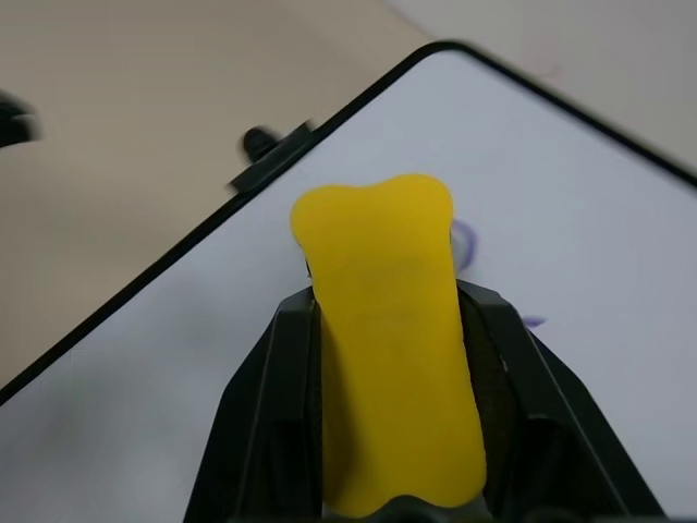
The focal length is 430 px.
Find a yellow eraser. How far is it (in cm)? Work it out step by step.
Location: (392, 327)
Opposite edges: (368, 185), (408, 494)
Size in the image = sqrt((408 - 368)**2 + (494 - 185)**2) = 312 px
True size ~ 6.3 cm
Depth = focal length * true size / size in the image = 430 * 6.3 / 312 = 8.7 cm
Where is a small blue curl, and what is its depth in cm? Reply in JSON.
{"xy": [467, 242], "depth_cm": 11.4}
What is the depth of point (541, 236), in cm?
11.0
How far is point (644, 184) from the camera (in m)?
0.11
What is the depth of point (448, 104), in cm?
13.0
